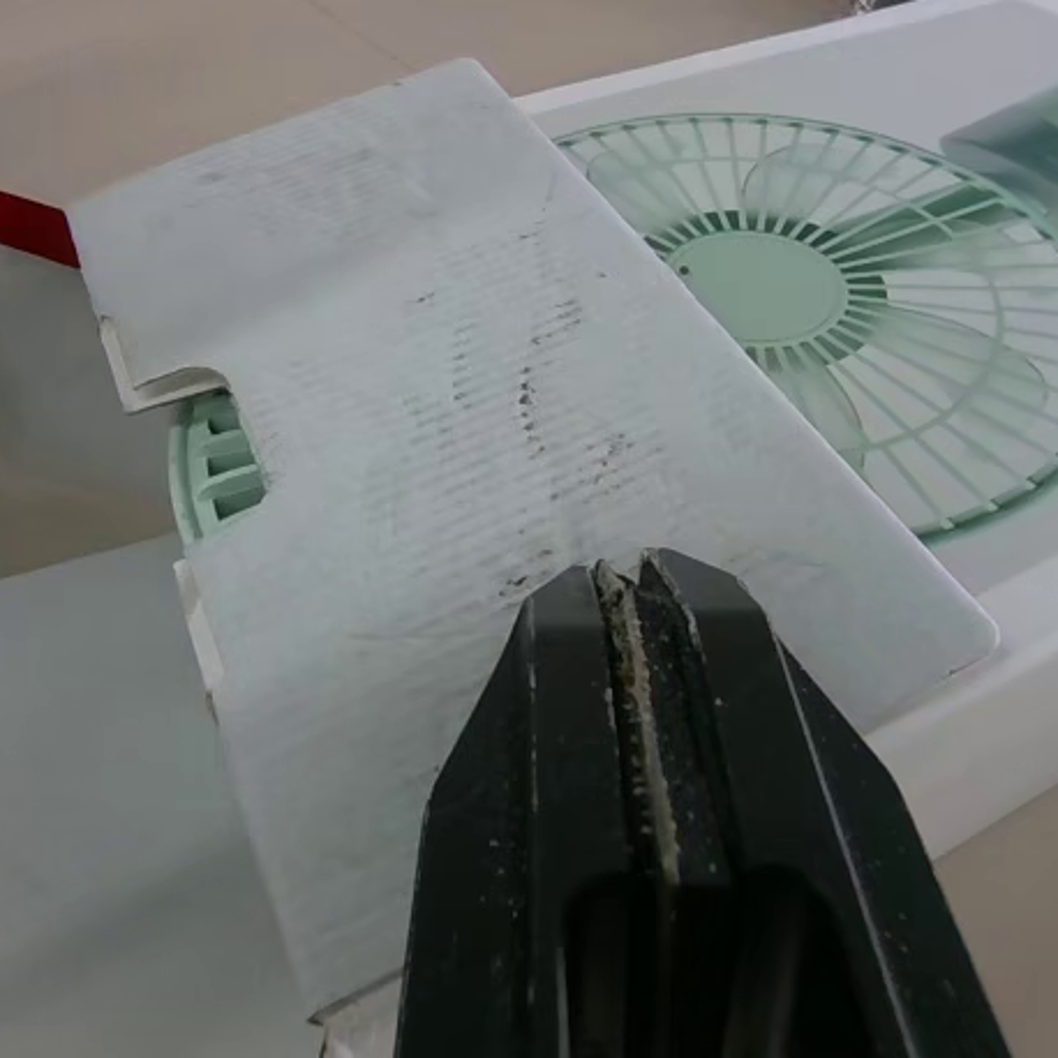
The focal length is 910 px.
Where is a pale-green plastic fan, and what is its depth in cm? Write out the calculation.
Position in the image: (213, 467)
Edge pixels: (168, 479), (250, 447)
Span in pixels = sqrt((250 - 168)^2 + (479 - 447)^2) = 88 px
Physical span: about 1.2 cm
Distance from the camera = focal length * physical span / span in pixels = 910 * 1.2 / 88 = 12.4 cm
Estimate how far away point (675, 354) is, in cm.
12.6
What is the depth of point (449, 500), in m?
0.115
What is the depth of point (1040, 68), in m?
0.182
